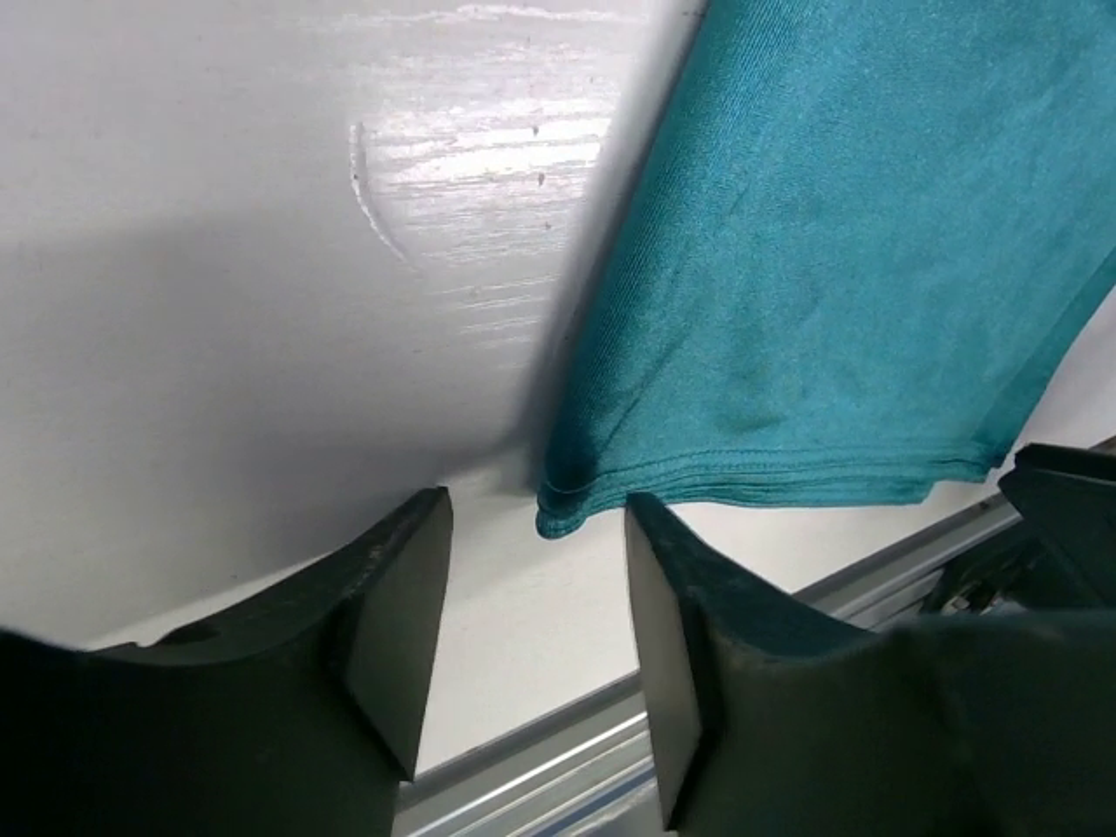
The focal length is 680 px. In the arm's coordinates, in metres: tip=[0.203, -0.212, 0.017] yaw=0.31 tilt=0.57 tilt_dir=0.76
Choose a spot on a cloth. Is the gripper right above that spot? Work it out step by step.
Cloth: pixel (862, 260)
Going straight down, the gripper lands at: (509, 469)
Offset right in the image ~ 0.104 m
Offset up in the image ~ 0.029 m
Image right, in the arm's axes = (cos(yaw), sin(yaw)) = (cos(0.31), sin(0.31)) = (0.952, 0.305)
Image up, in the arm's axes = (-sin(yaw), cos(yaw)) = (-0.305, 0.952)
Move = offset right * image right + offset up * image up = 0.104 * (0.952, 0.305) + 0.029 * (-0.305, 0.952) = (0.090, 0.059) m
Goal = tip + move = (0.203, -0.212) + (0.090, 0.059) = (0.293, -0.153) m
Distance to move = sqrt(0.090**2 + 0.059**2) = 0.108 m
Lined up (within 0.02 m)? 0.108 >= 0.02, so no
